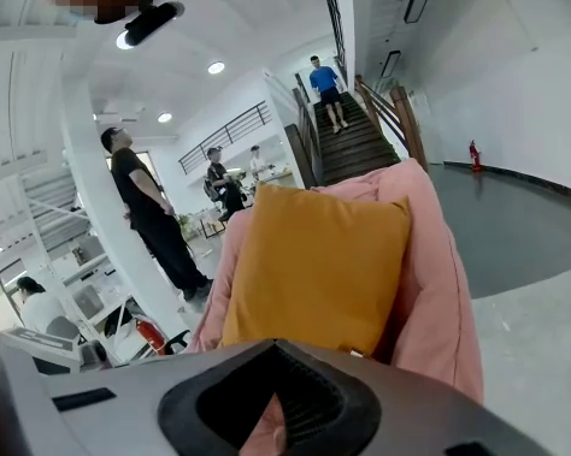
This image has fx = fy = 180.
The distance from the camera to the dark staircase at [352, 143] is 10.5 ft.
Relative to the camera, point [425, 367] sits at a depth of 0.6 ft.
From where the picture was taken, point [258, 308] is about 1.2 ft away.
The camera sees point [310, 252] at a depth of 1.2 ft.
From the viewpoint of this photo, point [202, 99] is 19.7 ft away.
